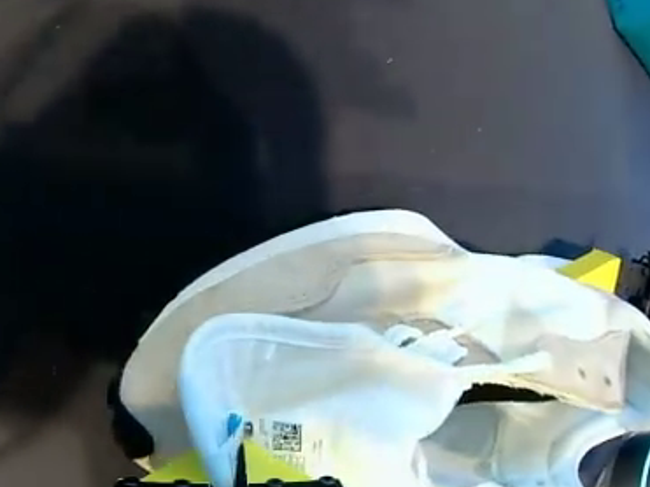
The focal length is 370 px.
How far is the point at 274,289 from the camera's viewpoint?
0.13 metres

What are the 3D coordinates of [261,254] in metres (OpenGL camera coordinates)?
(-0.022, -0.004, -0.130)

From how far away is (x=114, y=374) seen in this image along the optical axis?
136 mm

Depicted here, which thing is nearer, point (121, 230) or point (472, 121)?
point (121, 230)

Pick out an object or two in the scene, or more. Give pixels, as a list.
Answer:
- tongue [314,396]

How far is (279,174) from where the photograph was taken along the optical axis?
5.87 inches

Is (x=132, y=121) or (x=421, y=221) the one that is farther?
(x=421, y=221)

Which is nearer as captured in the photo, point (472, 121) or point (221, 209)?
point (221, 209)

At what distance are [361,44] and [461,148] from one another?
70 mm

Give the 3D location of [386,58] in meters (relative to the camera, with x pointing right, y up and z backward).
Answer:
(0.033, 0.086, -0.158)

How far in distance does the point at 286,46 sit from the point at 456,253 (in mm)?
117

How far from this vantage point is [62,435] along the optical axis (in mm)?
129

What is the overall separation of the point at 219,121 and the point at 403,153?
0.08 metres

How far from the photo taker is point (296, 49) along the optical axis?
0.470 feet

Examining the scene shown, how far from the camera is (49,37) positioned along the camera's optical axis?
10.4 centimetres

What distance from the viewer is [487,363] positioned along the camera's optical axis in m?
0.18

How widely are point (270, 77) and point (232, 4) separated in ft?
0.12

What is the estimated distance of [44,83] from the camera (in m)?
0.11
